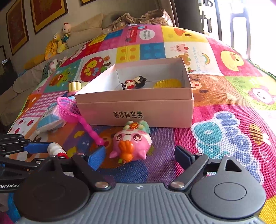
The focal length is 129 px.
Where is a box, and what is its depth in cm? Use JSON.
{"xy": [138, 112], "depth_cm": 19.6}
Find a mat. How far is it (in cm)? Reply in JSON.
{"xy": [232, 107], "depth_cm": 20.7}
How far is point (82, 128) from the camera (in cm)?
23.9
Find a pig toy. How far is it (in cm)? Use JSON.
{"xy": [131, 143], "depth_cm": 14.4}
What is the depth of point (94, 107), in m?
0.21
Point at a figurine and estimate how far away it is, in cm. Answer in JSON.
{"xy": [134, 83], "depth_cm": 32.6}
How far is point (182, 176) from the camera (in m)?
0.06
